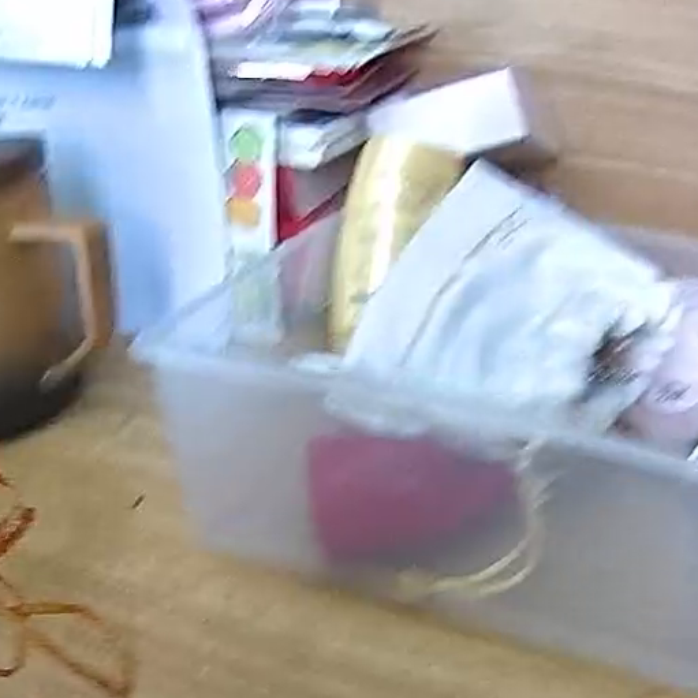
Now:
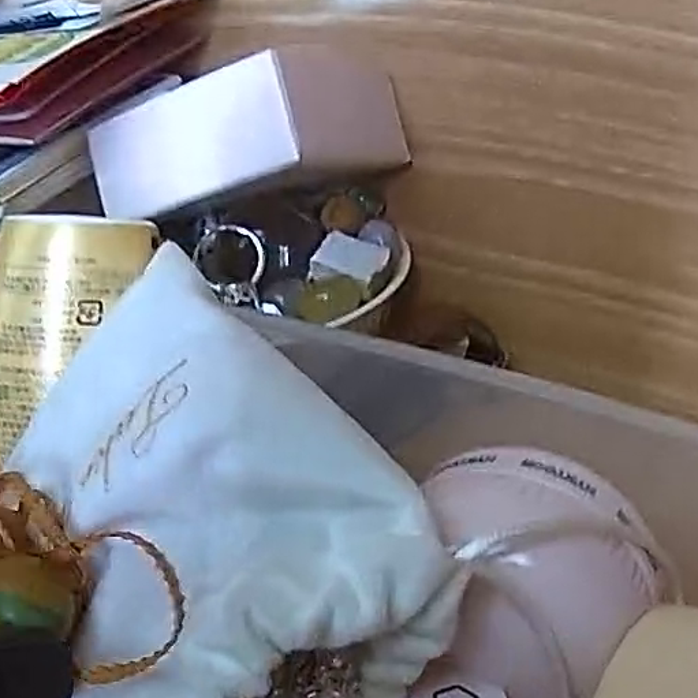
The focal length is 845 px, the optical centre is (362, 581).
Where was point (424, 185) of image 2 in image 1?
[570, 174]
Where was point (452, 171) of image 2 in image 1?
[589, 165]
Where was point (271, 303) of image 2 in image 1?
hidden
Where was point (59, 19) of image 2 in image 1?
[356, 35]
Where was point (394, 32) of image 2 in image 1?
[552, 73]
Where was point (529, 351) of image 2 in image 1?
hidden
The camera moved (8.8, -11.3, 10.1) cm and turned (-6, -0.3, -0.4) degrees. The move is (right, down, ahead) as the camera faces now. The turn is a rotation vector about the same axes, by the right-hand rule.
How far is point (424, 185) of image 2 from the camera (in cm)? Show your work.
Match in image 1: (570, 174)
Lens distortion: too large to triangulate
Estimated depth ≈ 26.2 cm
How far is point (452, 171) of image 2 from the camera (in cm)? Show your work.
Match in image 1: (589, 165)
Lens distortion: too large to triangulate
Estimated depth ≈ 25.5 cm
